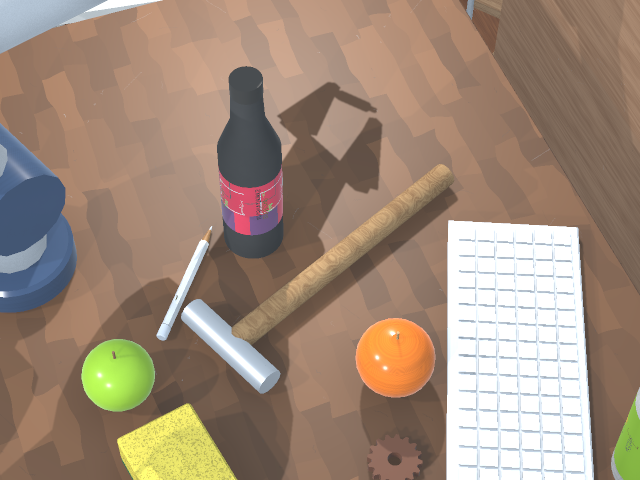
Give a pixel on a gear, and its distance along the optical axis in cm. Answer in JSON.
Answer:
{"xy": [394, 450], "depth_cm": 122.2}

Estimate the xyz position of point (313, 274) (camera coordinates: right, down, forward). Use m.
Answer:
(-0.006, 0.033, 1.313)

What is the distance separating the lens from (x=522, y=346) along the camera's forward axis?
50.30 inches

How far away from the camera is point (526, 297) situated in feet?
4.297

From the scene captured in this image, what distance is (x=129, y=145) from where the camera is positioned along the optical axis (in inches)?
56.60

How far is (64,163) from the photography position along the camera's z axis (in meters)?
1.423

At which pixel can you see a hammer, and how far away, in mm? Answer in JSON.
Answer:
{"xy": [306, 285], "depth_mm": 1307}

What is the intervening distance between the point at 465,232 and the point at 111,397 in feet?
1.278

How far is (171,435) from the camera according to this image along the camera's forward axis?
1194 mm

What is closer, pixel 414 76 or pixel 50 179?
pixel 50 179

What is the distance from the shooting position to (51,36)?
1.529 meters

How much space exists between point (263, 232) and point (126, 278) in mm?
144

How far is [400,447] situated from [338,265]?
198mm

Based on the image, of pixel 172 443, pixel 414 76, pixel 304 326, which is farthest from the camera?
pixel 414 76

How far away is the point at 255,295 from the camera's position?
1329mm

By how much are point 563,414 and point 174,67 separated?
58.2 centimetres

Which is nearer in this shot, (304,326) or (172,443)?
(172,443)

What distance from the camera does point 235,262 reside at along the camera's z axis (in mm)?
1351

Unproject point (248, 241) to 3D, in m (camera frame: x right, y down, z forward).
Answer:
(-0.070, 0.001, 1.331)
